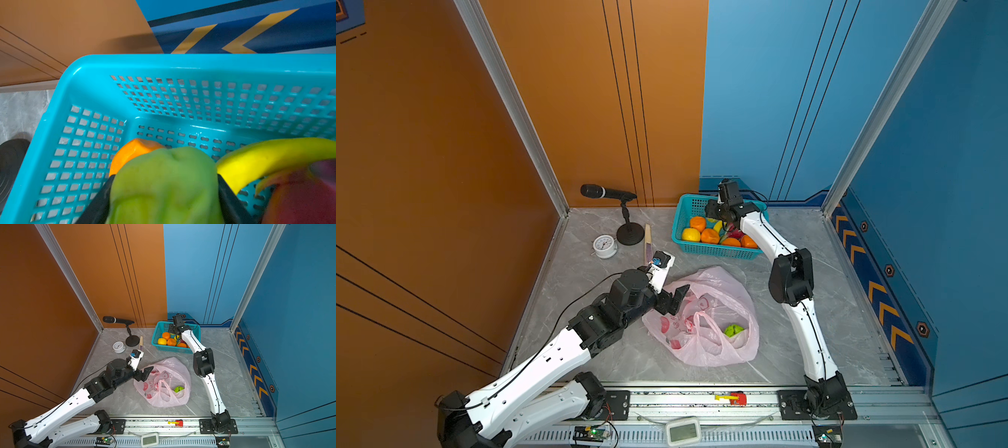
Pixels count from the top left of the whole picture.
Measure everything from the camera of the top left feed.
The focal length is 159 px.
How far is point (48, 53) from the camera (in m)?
0.276
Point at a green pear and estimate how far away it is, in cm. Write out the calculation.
Position in the image: (163, 175)
Endpoints: (110, 192), (218, 192)
Span in pixels = 218 − 110 = 108 px
Actual span ≈ 5.1 cm
Distance from the camera = focal length × actual span ÷ span in pixels = 159 × 5.1 ÷ 108 = 7.5 cm
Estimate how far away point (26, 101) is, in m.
0.343
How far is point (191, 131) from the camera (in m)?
0.210
